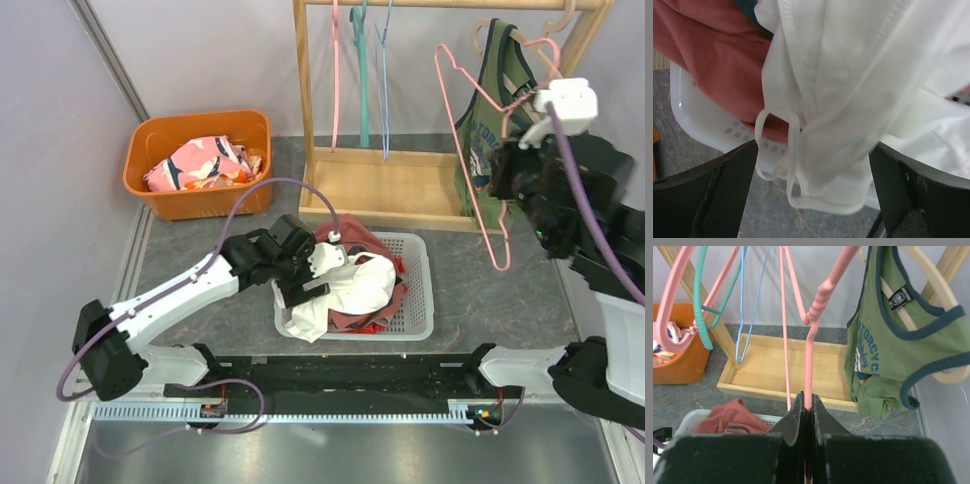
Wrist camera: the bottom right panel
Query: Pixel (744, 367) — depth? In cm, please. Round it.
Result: 74 centimeters, roughly.
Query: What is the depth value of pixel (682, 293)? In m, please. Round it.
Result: 0.77 meters from the camera.
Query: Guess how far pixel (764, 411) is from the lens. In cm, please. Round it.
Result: About 66 centimeters.
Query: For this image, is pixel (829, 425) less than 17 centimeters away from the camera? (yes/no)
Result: Yes.
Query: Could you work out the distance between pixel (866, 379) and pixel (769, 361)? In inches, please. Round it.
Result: Somewhere around 15 inches.
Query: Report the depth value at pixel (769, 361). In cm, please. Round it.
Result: It's 75 centimeters away.
